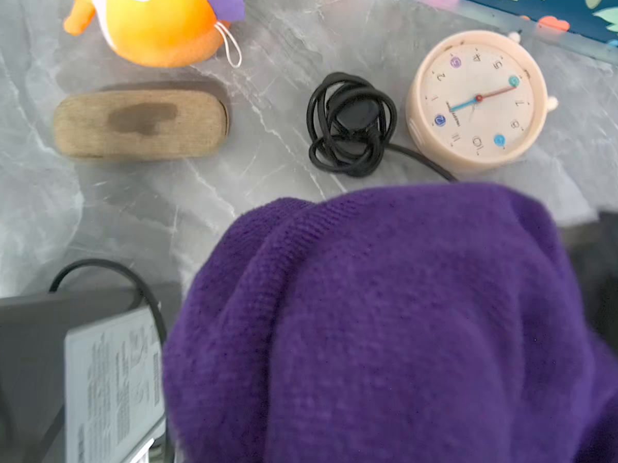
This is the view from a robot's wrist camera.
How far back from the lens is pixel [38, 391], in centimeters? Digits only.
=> 15.4
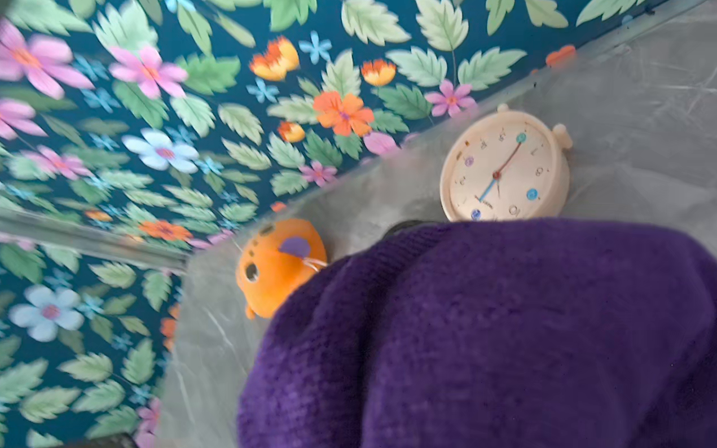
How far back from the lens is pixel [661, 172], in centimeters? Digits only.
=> 28.1
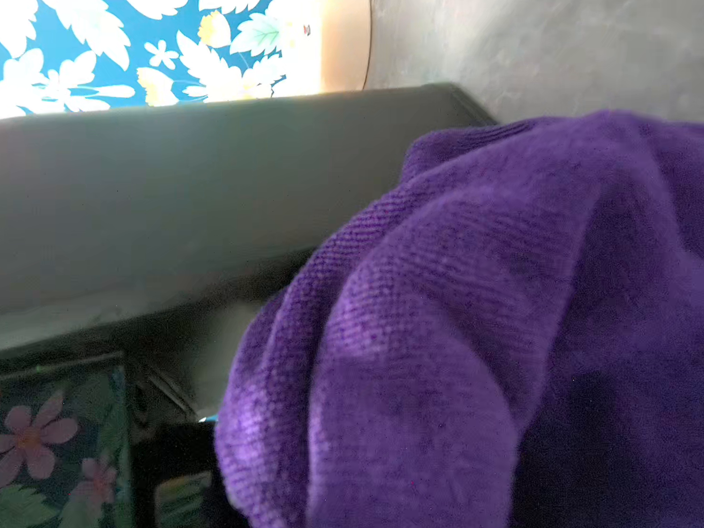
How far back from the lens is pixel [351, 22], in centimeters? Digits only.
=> 22.5
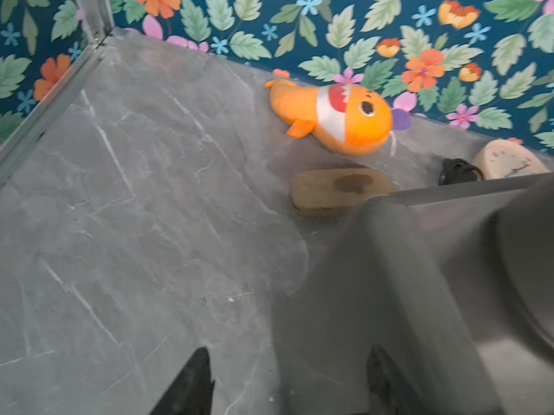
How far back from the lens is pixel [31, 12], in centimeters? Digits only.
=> 47.7
